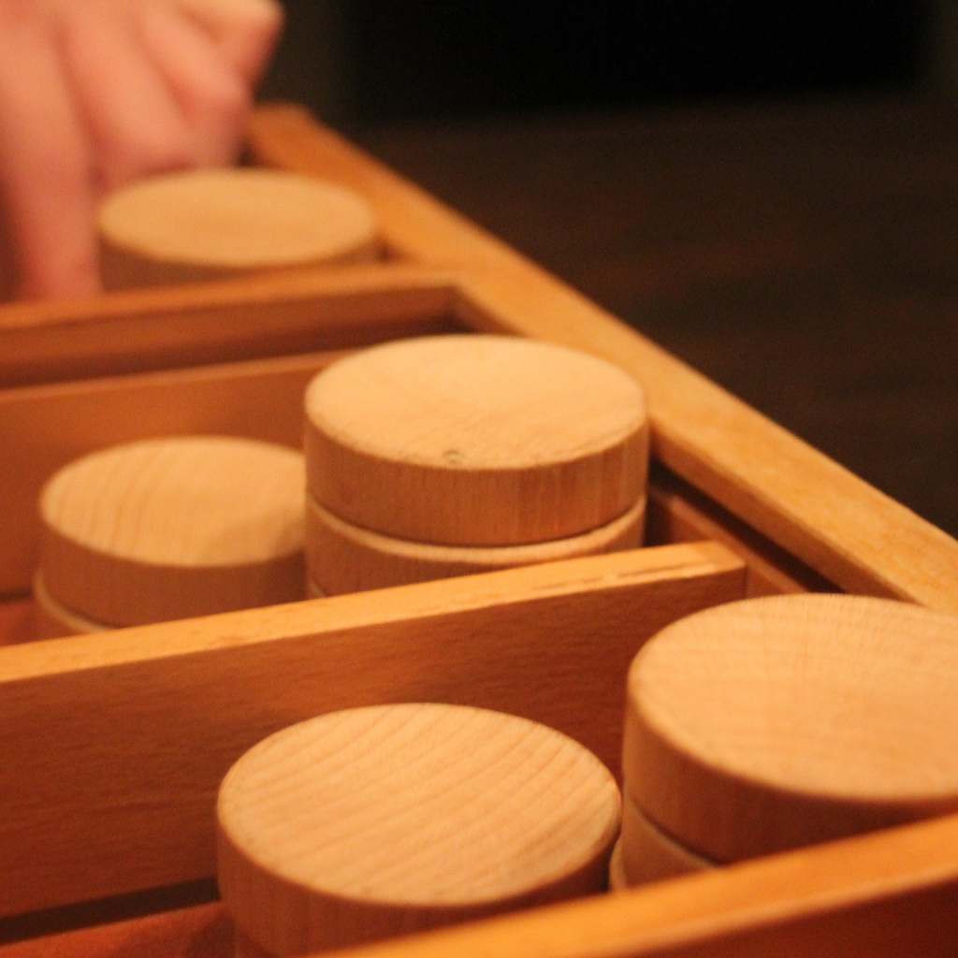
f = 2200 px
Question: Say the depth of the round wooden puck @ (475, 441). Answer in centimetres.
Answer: 33.0 cm

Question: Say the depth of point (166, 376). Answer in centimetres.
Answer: 42.5 cm

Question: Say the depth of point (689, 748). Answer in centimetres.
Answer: 26.0 cm

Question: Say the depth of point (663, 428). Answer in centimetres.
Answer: 36.6 cm

